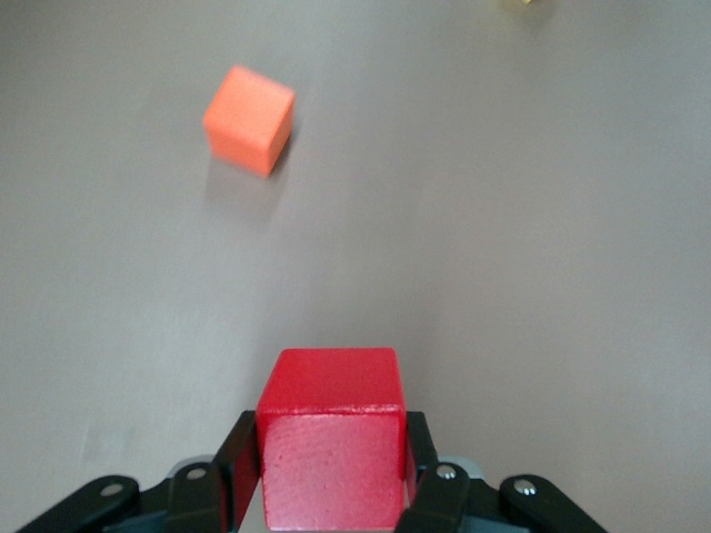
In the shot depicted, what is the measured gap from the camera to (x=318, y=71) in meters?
0.37

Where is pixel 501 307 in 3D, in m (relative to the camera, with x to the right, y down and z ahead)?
(0.119, 0.030, 0.360)

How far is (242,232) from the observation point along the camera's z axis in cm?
33.0

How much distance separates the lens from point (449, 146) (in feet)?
1.26

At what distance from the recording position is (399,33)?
0.40 meters

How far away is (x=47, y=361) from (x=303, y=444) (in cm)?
24.0

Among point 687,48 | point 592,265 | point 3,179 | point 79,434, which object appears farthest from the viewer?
point 687,48

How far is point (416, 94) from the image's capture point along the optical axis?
1.277ft

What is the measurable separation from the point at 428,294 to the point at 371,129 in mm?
151

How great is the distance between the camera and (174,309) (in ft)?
1.01

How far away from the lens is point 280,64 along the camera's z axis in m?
0.37

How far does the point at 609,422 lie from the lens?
1.167 feet

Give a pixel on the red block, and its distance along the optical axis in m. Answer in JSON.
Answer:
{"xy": [331, 443], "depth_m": 0.138}

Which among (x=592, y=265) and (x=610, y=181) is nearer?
(x=592, y=265)

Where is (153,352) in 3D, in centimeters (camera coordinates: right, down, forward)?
(-14.3, 5.7, 29.9)

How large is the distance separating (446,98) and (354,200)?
5.40 inches

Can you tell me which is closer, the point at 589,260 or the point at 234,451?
the point at 234,451

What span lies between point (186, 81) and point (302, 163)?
11.6cm
